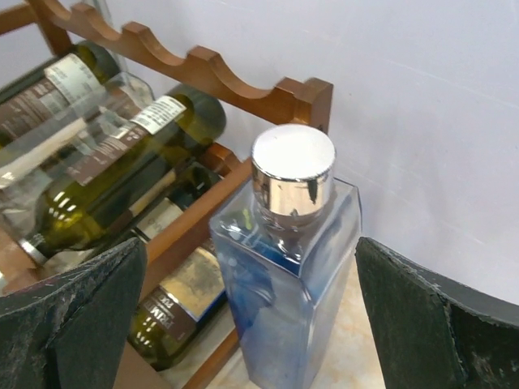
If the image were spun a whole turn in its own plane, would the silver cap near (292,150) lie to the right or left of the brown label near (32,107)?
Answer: Right
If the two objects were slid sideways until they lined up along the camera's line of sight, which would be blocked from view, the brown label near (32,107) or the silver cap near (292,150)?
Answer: The brown label
